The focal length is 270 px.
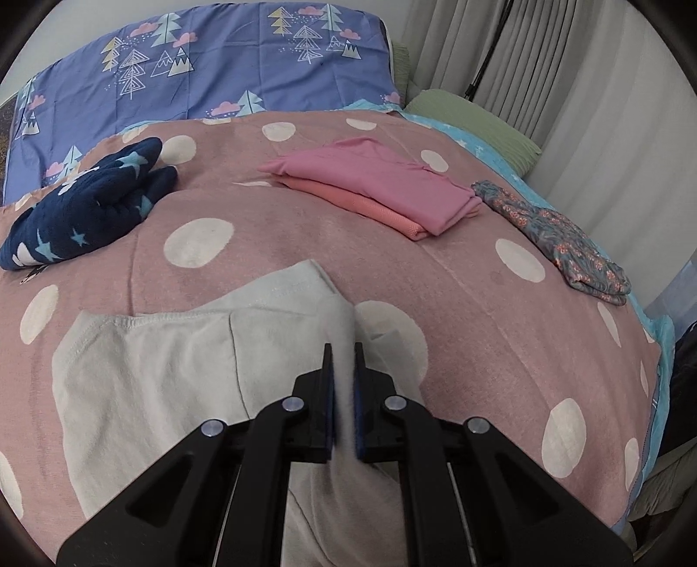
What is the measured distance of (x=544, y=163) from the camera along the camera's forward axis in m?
0.72

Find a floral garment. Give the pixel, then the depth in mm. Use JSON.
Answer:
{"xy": [561, 244], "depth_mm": 261}

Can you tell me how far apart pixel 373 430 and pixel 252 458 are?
0.117 feet

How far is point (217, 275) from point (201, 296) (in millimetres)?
22

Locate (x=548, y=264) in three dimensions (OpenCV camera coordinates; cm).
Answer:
(25.1, -2.6, 26.3)

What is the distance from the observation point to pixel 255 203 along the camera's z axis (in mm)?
273

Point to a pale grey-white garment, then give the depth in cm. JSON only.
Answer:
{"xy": [166, 371], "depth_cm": 12.3}

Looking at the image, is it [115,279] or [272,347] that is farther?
[115,279]

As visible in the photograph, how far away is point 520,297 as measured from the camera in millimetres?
218

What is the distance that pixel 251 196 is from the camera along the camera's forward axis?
0.975 ft

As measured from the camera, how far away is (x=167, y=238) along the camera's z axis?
20.4cm

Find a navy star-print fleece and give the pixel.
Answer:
[83, 210]

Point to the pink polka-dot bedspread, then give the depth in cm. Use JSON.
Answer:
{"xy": [478, 306], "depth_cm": 20.5}

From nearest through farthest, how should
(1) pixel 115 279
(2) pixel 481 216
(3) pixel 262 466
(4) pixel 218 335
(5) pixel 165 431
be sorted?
(3) pixel 262 466
(5) pixel 165 431
(4) pixel 218 335
(1) pixel 115 279
(2) pixel 481 216

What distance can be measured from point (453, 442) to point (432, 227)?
0.21 m

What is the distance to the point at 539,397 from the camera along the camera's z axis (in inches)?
6.23

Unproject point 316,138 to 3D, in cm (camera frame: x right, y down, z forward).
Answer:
(-5.5, -28.4, 46.6)

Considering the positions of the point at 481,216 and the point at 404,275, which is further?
the point at 481,216

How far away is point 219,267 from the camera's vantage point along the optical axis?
0.636 ft

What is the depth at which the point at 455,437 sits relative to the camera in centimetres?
6.6

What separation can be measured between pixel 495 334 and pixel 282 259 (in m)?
0.18
